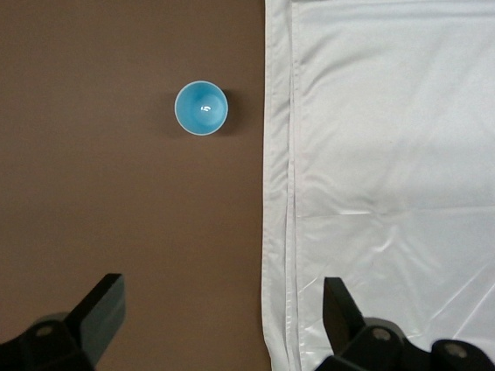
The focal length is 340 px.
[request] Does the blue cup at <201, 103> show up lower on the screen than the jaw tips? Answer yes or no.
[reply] No.
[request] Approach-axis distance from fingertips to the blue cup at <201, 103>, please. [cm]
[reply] Approx. 41.0cm.
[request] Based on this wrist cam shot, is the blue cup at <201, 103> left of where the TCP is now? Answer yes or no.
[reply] yes
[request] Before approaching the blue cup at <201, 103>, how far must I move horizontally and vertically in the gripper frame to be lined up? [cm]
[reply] Left 6.4cm / up 12.8cm.
